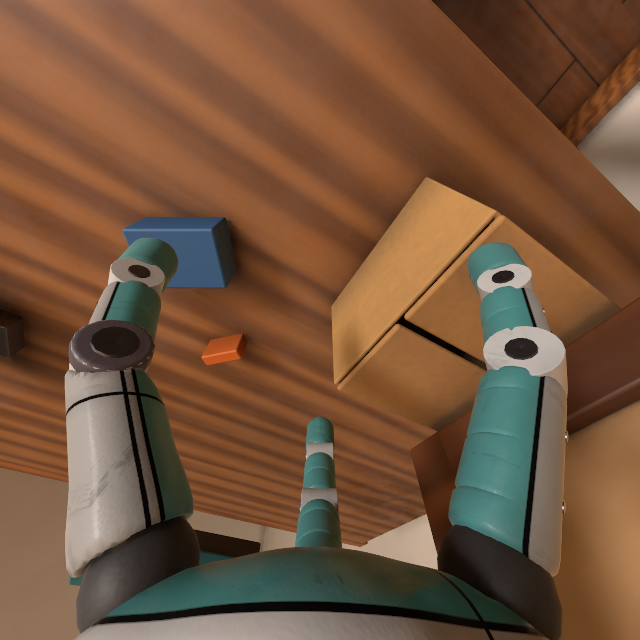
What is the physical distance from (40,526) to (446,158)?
1.859 m

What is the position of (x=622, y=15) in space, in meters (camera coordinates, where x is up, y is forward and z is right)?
(0.800, 0.706, 0.794)

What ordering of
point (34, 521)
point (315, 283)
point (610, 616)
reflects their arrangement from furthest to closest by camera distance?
point (34, 521)
point (315, 283)
point (610, 616)

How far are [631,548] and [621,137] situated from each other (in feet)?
3.466

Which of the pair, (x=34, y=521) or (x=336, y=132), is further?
(x=34, y=521)

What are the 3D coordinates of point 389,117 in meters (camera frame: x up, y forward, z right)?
(0.121, 0.161, 0.042)

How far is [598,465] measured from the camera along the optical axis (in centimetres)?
11.1

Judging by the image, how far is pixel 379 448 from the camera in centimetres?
37.6

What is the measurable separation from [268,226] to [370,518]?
1.887ft

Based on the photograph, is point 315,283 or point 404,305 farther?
point 315,283

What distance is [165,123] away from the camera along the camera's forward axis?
165mm

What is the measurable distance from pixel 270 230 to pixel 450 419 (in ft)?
0.601

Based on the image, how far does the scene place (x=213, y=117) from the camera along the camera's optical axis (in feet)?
0.533

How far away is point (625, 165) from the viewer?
25.88 inches

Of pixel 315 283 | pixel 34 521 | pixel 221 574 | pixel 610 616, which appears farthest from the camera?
pixel 34 521

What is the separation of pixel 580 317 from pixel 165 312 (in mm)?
292

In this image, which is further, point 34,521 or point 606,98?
point 34,521

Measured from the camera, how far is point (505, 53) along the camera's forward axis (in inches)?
29.57

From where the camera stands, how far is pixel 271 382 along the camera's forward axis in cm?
30.0

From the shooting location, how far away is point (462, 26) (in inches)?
28.44

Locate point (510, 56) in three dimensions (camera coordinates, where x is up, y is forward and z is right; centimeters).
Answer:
(73.9, 75.5, 53.4)

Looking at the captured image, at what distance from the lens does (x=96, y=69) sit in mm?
151

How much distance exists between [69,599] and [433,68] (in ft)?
6.022
